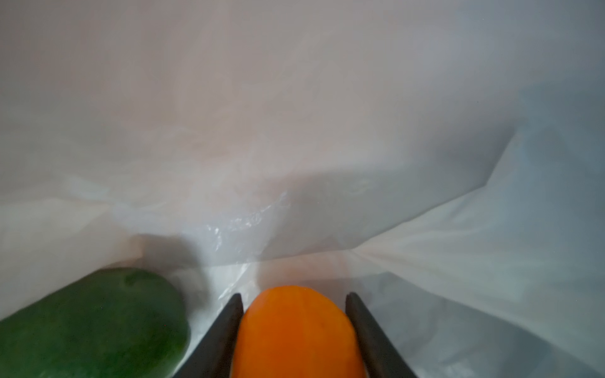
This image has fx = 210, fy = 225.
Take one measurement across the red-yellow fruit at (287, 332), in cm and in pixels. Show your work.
Physical size ~ 4.2 cm
Edge pixels: (238, 332), (354, 332)
Apparent size = 354 - 238 = 116 px
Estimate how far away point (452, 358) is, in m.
0.095
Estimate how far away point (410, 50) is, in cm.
10.5
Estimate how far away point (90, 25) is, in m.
0.158
